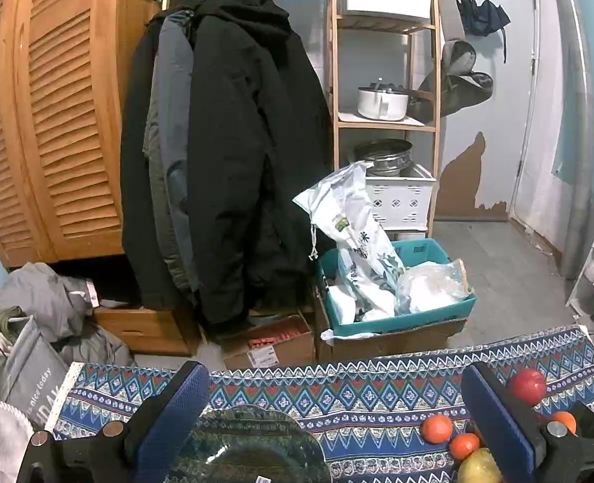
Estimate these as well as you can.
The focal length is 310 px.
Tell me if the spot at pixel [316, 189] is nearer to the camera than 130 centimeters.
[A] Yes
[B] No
A
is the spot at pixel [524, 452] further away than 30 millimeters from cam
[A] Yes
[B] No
A
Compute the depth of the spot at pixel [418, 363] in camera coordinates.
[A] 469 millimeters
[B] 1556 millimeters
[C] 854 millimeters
A
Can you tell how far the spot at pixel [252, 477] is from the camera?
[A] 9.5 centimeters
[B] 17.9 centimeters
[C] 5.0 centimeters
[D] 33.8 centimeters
D
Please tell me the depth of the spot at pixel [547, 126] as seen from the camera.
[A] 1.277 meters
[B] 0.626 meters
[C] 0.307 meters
A
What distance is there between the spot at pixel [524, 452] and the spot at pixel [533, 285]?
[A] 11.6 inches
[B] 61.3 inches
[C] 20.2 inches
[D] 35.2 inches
B
